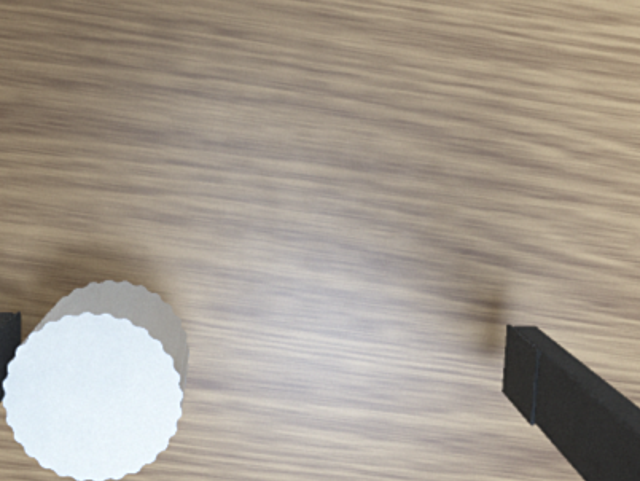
Depth estimate for the cap near (x=99, y=383), please.

5.1in

What's the distance to point (x=64, y=204) from the camera position?

5.7in

From the camera's point of view, which is nearer: point (x=89, y=70) or point (x=602, y=242)?

point (x=89, y=70)

